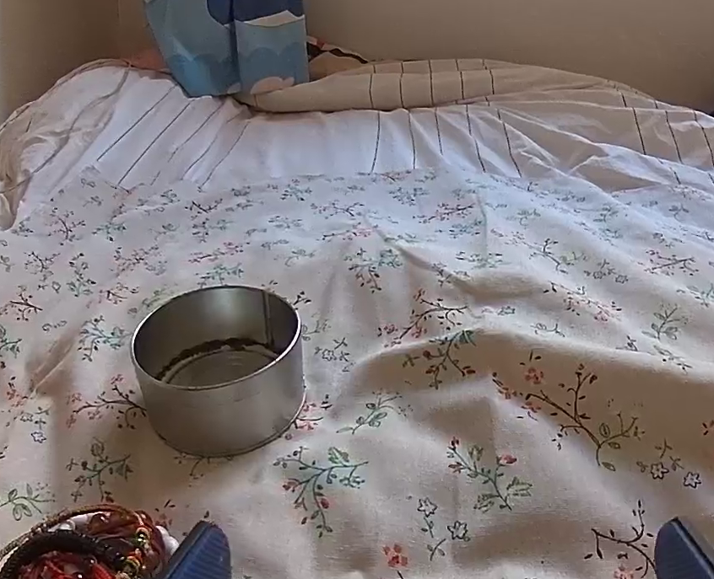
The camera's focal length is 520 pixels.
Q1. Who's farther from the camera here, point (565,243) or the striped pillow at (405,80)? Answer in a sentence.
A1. Ranking point (565,243) and the striped pillow at (405,80) by depth, the farther comes out as the striped pillow at (405,80).

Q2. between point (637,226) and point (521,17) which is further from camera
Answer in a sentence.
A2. Of point (637,226) and point (521,17), the one farther from the camera is point (521,17).

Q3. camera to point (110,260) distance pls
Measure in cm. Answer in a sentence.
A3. The estimated depth of point (110,260) from the camera is 50.3 centimeters.

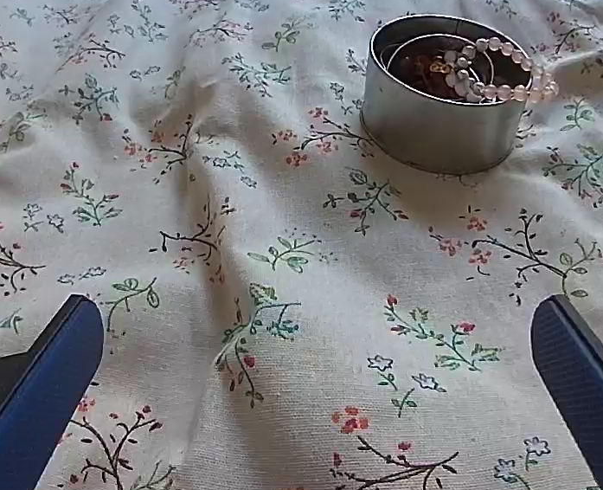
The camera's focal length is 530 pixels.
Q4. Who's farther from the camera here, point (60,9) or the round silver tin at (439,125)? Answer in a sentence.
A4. Ranking point (60,9) and the round silver tin at (439,125) by depth, the farther comes out as point (60,9).

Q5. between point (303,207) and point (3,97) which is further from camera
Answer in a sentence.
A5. Of point (303,207) and point (3,97), the one farther from the camera is point (3,97).

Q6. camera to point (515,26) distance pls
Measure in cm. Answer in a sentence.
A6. The estimated depth of point (515,26) from the camera is 36.2 centimeters.

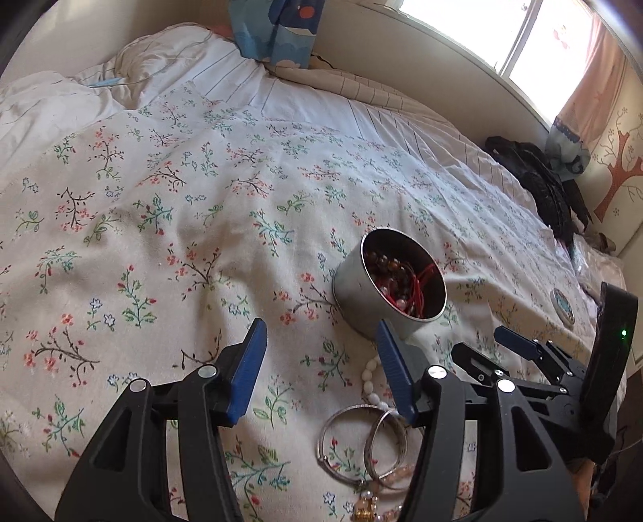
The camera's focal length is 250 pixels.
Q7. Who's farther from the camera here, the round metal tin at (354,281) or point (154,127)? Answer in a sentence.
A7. Ranking the round metal tin at (354,281) and point (154,127) by depth, the farther comes out as point (154,127).

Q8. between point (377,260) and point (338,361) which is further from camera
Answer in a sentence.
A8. Of point (377,260) and point (338,361), the one farther from the camera is point (377,260).

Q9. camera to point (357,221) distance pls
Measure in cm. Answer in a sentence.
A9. The estimated depth of point (357,221) from the camera is 28.8 centimeters.

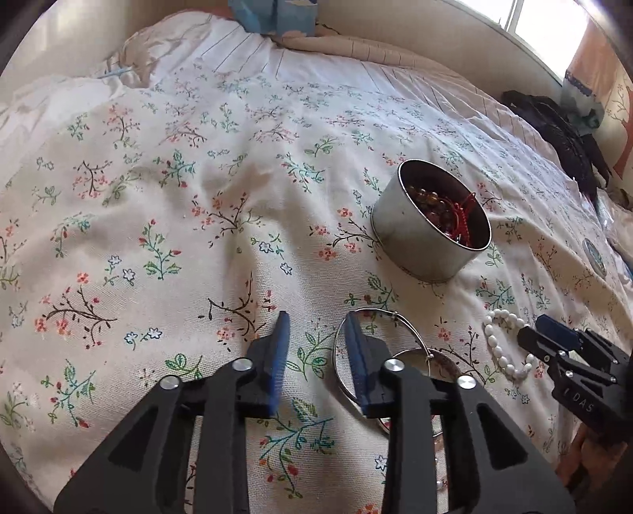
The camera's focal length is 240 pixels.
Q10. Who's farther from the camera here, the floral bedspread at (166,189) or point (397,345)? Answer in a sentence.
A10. Ranking the floral bedspread at (166,189) and point (397,345) by depth, the farther comes out as the floral bedspread at (166,189).

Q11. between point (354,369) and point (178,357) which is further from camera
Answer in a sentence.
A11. Of point (354,369) and point (178,357), the one farther from the camera is point (178,357).

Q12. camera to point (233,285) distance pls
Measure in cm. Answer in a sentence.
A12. The estimated depth of point (233,285) from the camera is 15.1 centimeters.

